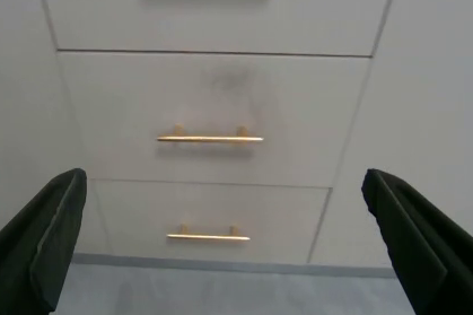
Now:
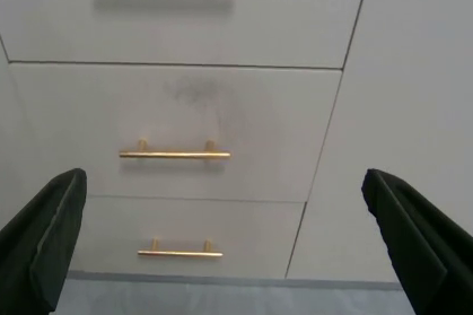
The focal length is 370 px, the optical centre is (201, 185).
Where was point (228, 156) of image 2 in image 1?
[260, 140]
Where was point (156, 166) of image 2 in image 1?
[188, 151]
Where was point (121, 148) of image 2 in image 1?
[158, 132]
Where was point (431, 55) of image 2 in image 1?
[457, 45]
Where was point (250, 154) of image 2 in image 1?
[278, 140]
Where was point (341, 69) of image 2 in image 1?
[370, 57]
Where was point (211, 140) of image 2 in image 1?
[243, 125]
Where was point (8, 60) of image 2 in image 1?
[57, 49]
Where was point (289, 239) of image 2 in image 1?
[312, 226]
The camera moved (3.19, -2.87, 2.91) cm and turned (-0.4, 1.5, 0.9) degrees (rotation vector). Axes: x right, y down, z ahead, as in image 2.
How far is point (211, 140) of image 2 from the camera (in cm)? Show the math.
In image 1: (243, 125)
Lens distortion: small
With the camera's turn undone = (243, 125) rotated by (0.4, -1.5, -0.9) degrees = (232, 122)
Shift in x = 232 − 211 = 21 px
Pixels from centre = 232 − 201 = 31 px
Depth = (focal length × move right − pixels from centre × move ahead) ÷ shift = (370 × 3.19 − 31 × 2.91) ÷ 21 = (1180.3 − 90.21) ÷ 21 = 1090.09 ÷ 21 = 51.9 cm
